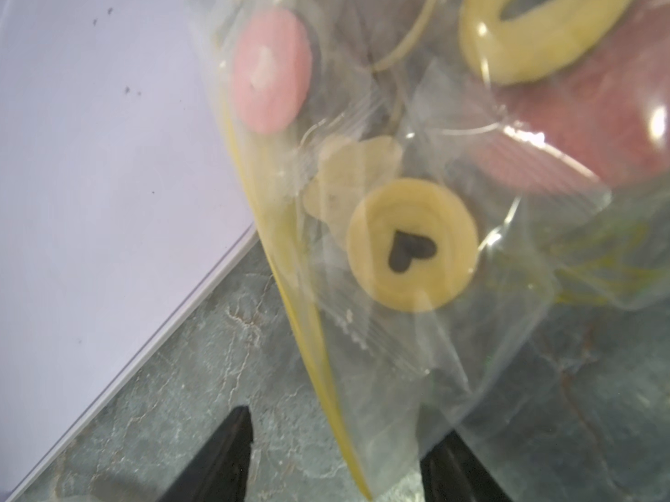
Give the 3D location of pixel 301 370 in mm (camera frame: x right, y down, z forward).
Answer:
(-14, 46, 125)

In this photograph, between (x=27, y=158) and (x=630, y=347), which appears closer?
(x=630, y=347)

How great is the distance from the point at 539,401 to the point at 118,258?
20.1 cm

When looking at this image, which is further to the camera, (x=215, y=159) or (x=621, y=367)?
(x=215, y=159)

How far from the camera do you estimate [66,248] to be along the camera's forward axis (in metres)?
0.191

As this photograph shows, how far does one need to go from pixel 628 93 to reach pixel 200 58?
15.2 centimetres

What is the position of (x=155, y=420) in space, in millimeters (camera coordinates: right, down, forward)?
(-97, 86, 165)

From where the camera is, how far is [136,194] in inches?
6.33

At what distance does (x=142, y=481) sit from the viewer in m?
0.172

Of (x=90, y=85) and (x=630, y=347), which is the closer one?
(x=630, y=347)

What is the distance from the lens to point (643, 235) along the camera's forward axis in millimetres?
79

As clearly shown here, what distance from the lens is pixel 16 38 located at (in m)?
0.211

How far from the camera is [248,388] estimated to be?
0.137 metres

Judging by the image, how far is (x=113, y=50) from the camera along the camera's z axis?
0.540 feet

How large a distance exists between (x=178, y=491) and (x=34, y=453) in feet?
0.849

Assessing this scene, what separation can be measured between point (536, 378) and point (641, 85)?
0.238 ft

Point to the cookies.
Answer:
[411, 243]

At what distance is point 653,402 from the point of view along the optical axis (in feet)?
0.264

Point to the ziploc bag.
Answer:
(414, 346)
